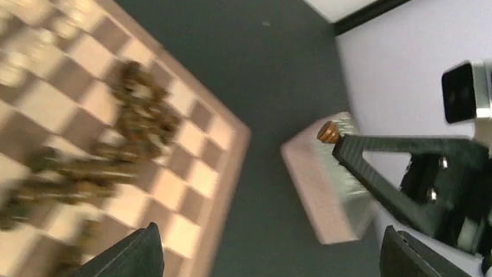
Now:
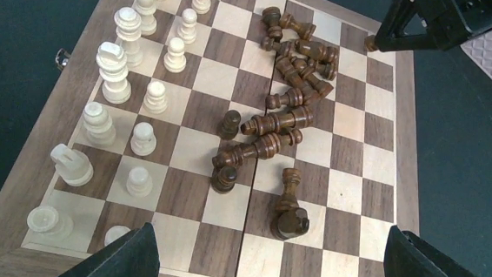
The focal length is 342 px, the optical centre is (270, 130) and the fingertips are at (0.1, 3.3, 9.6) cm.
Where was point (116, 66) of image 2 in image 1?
out of view
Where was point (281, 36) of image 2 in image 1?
[135, 90]
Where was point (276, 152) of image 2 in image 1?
[84, 201]
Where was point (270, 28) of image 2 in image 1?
[128, 79]
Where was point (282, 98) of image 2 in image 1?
[112, 149]
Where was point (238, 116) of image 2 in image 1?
[57, 153]
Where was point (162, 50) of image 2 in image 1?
out of view
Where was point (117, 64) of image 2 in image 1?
out of view
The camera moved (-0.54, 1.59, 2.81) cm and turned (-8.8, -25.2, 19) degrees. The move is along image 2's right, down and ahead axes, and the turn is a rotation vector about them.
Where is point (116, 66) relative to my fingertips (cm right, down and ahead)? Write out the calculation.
Same point in image 1: out of view, so can't triangulate
Depth ≈ 19.5 cm
Right of the camera = (x - centre x) * depth / focal length = (116 - 270) * 19.5 / 342 = -8.8 cm
Down from the camera = (y - centre y) * depth / focal length = (66 - 130) * 19.5 / 342 = -3.6 cm
Offset = (right, down, depth) - fingertips = (-8.8, -3.6, 19.5) - (0.1, 3.3, 9.6) = (-8.9, -6.9, 9.9) cm
Is that point where the fingertips would close? no
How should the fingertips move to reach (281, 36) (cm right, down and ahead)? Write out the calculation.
Same point in image 1: (135, 90)
Lens distortion: small
Without the rotation = (135, 90) rotated by (8.8, 25.2, -19) degrees = (275, 61)
Parallax in y = 61 - 36 = 25 px
Pixels from centre = 61 - 130 = -69 px
Depth = (focal length * move down - pixels from centre * move ahead) / parallax = (342 * 1.59 - (-69) * 2.81) / 25 = (543.78 - (-193.89)) / 25 = 737.67 / 25 = 29.5 cm
Right of the camera = (x - centre x) * depth / focal length = (281 - 270) * 29.5 / 342 = 0.9 cm
Down from the camera = (y - centre y) * depth / focal length = (36 - 130) * 29.5 / 342 = -8.1 cm
Offset = (right, down, depth) - fingertips = (0.9, -8.1, 29.5) - (0.1, 3.3, 9.6) = (0.8, -11.4, 19.9) cm
Is that point where the fingertips would close? no
